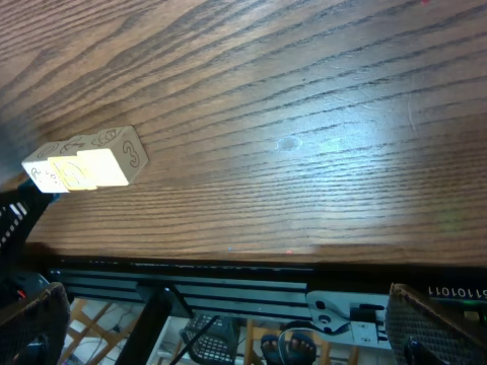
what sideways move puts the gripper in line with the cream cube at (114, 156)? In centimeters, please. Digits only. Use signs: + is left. +7.2
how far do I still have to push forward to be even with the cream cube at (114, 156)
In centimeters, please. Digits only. 12.7
